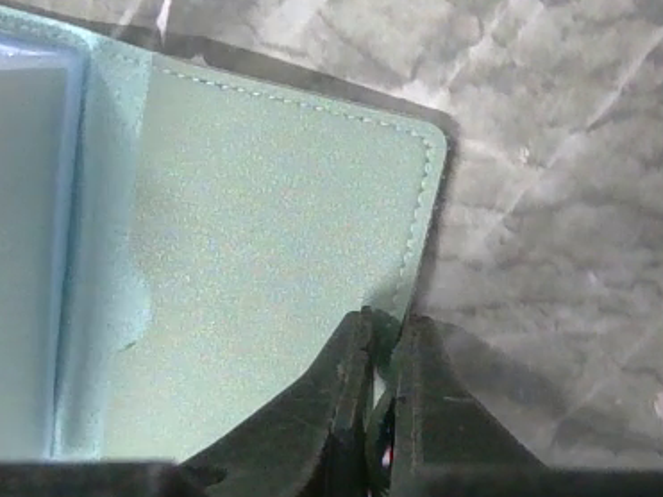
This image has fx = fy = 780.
Guess how far point <394, 75> is from the lens. In centimeters, please. Use a full sentence.
Answer: From where the picture was taken, point <394, 75> is about 14.2 centimeters away.
Estimate the true distance between point <646, 188> and point <183, 152>. In centimeters, please. Use a full sentence.
Answer: A string stretched from point <646, 188> to point <183, 152> would measure 8.9 centimeters.
Estimate depth: point <183, 152>. In centimeters, please. Use a full sentence.
Answer: In camera coordinates, point <183, 152> has a depth of 15.9 centimeters.
how far apart point <394, 75> and point <367, 236>
In centimeters, please. Use a full sentence.
Answer: The estimated distance from point <367, 236> to point <394, 75> is 3.1 centimeters.
Estimate how far from the lens point <156, 447> is. In centimeters, please. Use a full sentence.
Answer: The depth of point <156, 447> is 18.0 centimeters.
Find the depth of point <638, 353>. In centimeters, please. Use a full sentence.
Answer: The z-distance from the camera to point <638, 353> is 13.8 centimeters.
